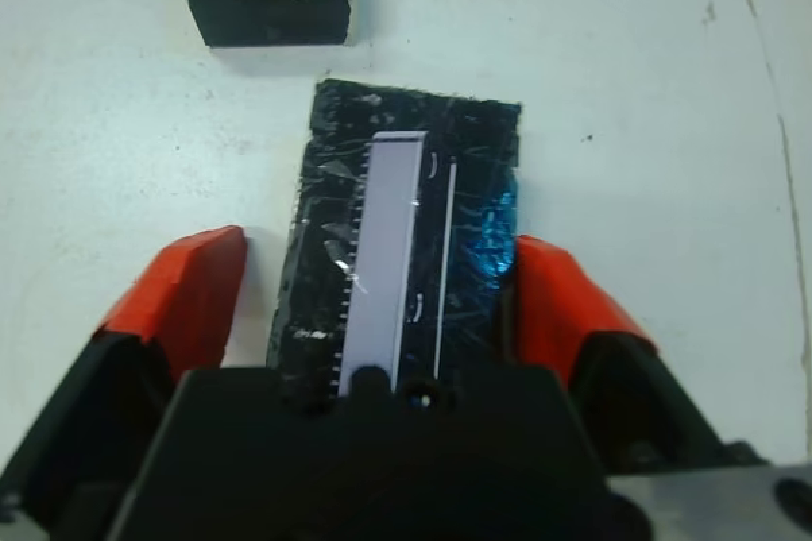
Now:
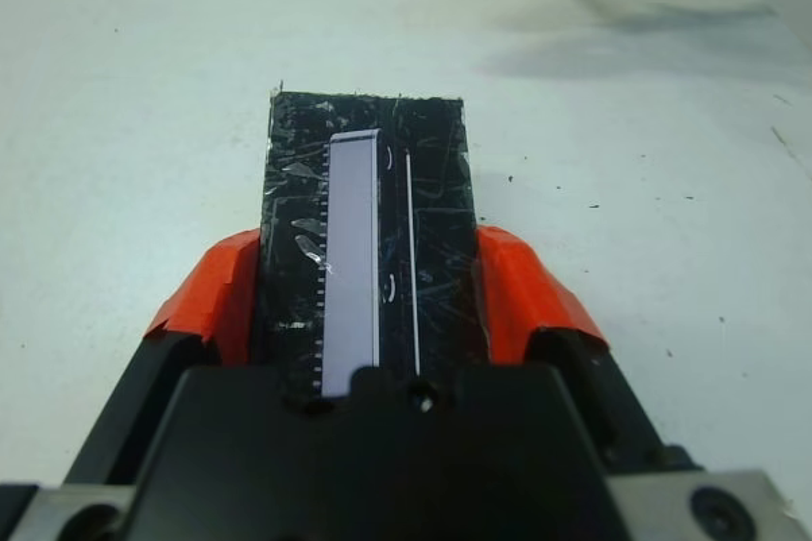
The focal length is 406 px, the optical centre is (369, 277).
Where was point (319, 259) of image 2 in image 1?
moved
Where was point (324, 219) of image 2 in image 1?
moved
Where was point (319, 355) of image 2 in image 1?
moved
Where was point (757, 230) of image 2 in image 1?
out of view
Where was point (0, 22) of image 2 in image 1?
out of view
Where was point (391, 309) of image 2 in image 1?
moved
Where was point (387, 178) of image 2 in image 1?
moved
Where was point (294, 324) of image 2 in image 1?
moved
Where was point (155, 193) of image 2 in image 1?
out of view
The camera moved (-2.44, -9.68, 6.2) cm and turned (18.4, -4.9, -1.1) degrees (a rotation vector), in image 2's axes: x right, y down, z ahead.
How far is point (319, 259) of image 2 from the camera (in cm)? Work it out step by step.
In image 1: it moved, so can't triangulate
Depth ~ 10.8 cm
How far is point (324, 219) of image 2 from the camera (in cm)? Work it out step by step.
In image 1: it moved, so can't triangulate
Depth ~ 11.3 cm
